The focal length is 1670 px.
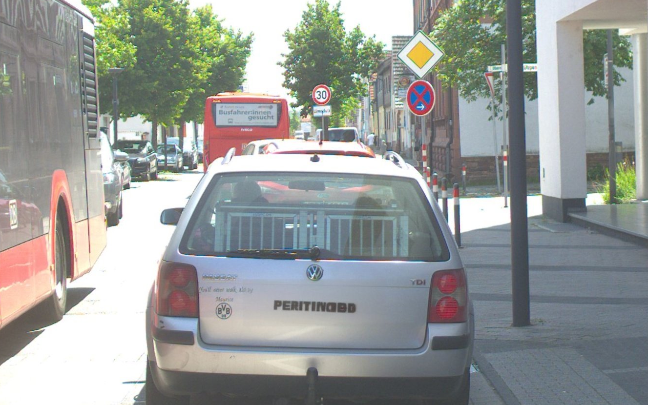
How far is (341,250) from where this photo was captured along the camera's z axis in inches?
327

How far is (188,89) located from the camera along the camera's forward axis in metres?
74.8

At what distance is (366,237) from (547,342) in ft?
15.3

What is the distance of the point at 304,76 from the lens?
5094 cm

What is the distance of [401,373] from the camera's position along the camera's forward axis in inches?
315

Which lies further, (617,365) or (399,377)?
(617,365)

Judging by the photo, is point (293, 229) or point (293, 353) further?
point (293, 229)

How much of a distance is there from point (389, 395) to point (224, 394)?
30.8 inches

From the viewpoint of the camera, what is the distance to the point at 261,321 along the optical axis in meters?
8.02

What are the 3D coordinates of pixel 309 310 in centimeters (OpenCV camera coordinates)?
(-7, 51, 801)

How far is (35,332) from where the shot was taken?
13.7 m

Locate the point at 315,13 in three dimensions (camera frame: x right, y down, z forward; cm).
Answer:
(-27, -575, 5125)

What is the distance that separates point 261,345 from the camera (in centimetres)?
801

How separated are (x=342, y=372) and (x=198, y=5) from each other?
6746 centimetres

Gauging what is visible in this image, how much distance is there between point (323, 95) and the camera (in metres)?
49.6

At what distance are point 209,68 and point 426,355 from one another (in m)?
65.6

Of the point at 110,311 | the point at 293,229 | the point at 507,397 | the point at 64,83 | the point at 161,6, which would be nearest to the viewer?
the point at 293,229

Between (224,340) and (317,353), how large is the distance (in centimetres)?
45

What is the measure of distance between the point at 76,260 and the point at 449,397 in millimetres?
7381

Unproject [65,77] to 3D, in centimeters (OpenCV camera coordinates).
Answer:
(-247, -119, 1601)

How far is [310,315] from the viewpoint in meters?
7.92

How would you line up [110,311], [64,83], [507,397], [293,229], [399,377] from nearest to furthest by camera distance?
[399,377] → [293,229] → [507,397] → [110,311] → [64,83]
